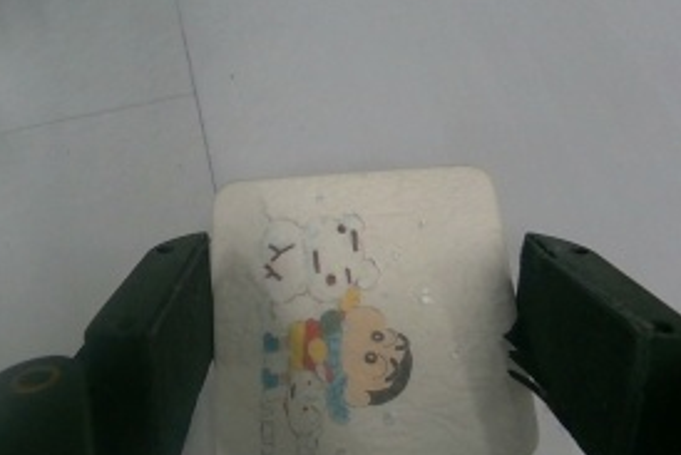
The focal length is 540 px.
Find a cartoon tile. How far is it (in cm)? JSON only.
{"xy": [366, 386], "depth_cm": 8.2}
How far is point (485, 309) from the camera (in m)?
0.086
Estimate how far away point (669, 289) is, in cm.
13.2
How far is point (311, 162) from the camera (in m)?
0.146
